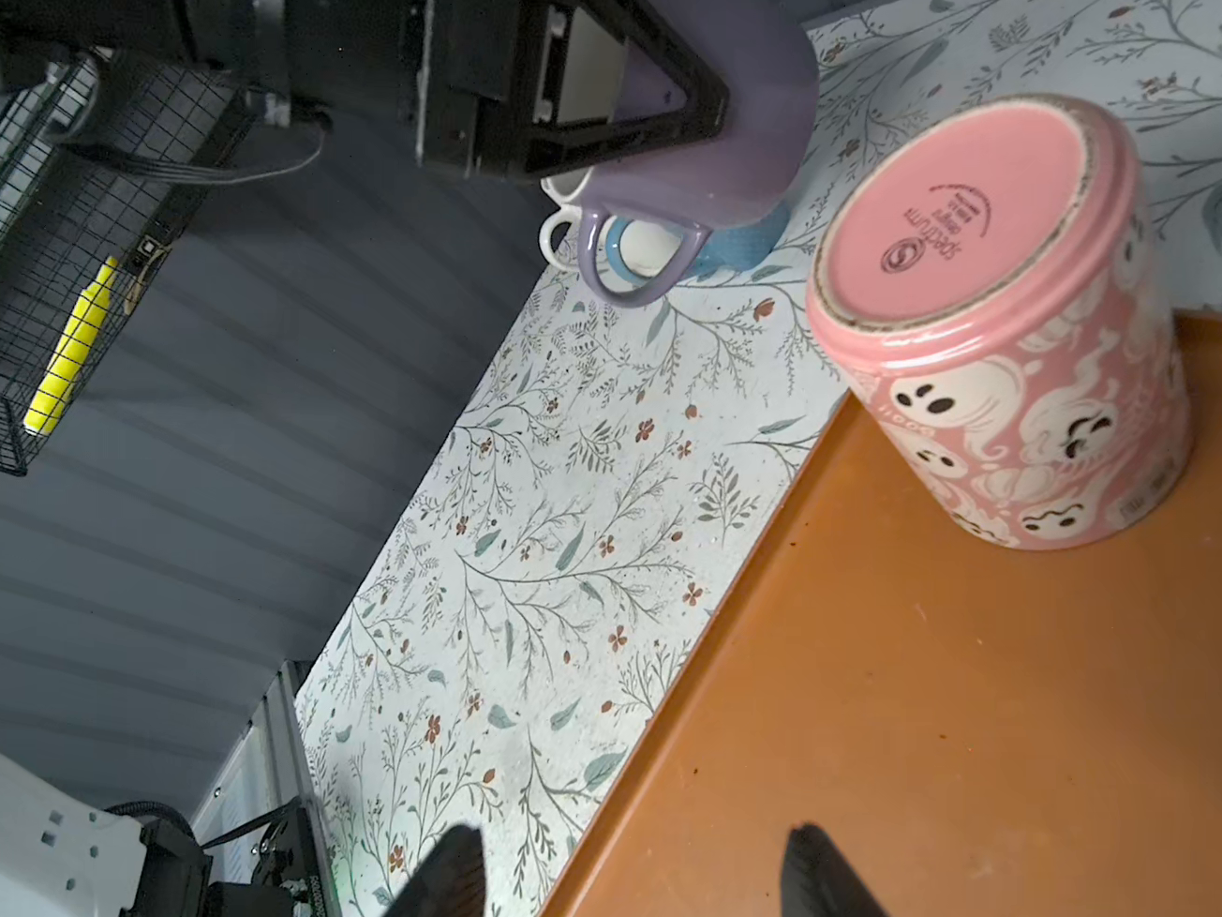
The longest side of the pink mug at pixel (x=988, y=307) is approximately one hundred thirty-six millimetres.
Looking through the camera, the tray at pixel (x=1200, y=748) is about one hundred eighty millimetres away.
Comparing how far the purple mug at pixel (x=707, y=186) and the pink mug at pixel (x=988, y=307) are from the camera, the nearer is the pink mug.
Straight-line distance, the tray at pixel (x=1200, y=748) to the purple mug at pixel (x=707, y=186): two hundred thirty-three millimetres.
